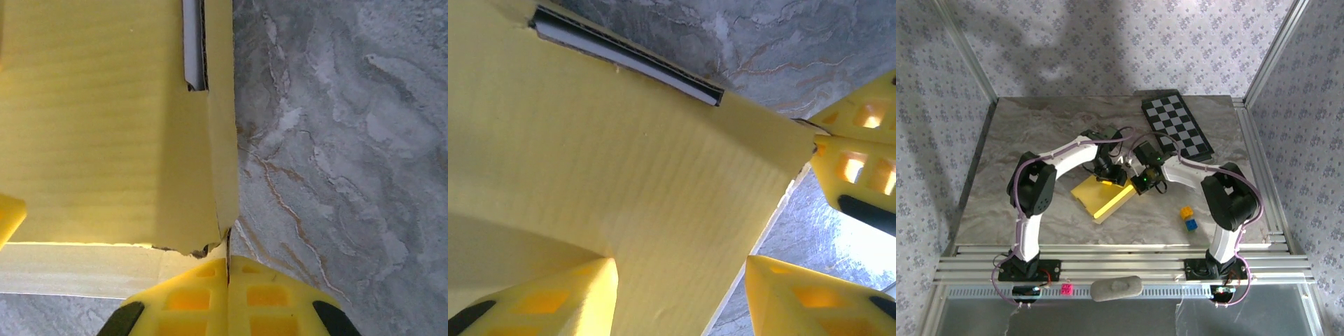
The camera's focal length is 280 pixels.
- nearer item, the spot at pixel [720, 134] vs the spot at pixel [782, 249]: the spot at pixel [720, 134]
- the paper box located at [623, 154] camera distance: 7.5cm
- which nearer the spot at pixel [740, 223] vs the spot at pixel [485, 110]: the spot at pixel [485, 110]
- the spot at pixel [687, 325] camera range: 10.8cm
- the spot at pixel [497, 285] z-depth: 7.8cm
